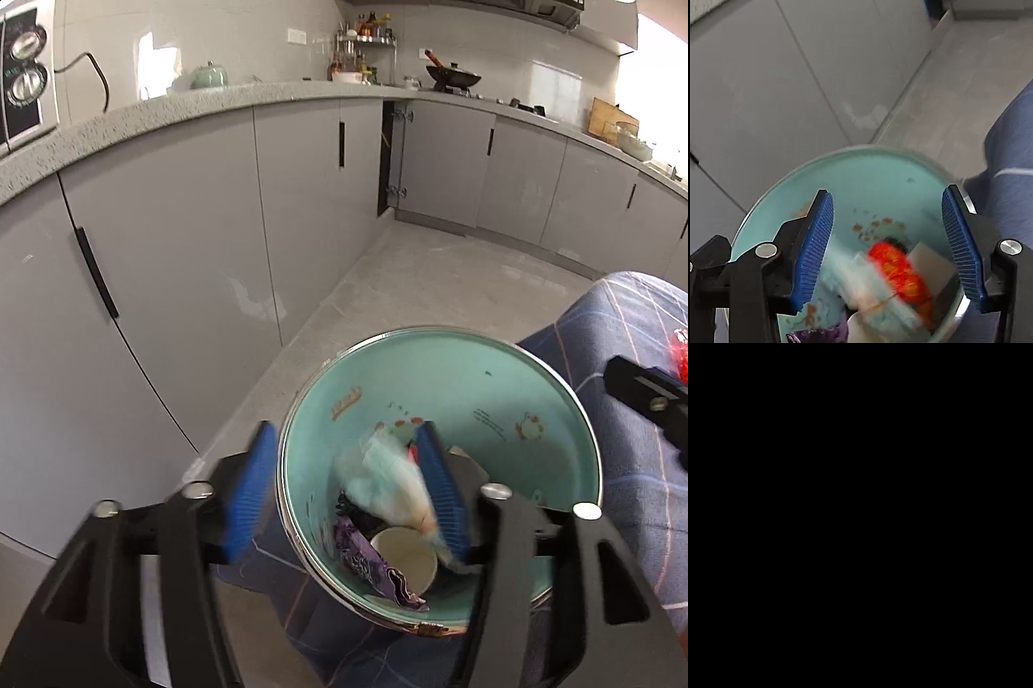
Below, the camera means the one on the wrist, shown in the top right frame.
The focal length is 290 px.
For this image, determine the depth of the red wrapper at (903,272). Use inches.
11.8 inches.

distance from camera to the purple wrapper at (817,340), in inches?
9.7 inches.

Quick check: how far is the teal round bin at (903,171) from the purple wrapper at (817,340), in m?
0.187 meters.

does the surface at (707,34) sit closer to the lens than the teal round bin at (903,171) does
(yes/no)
No.

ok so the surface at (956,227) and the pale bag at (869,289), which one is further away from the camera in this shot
The pale bag at (869,289).

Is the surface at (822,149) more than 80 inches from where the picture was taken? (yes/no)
No.

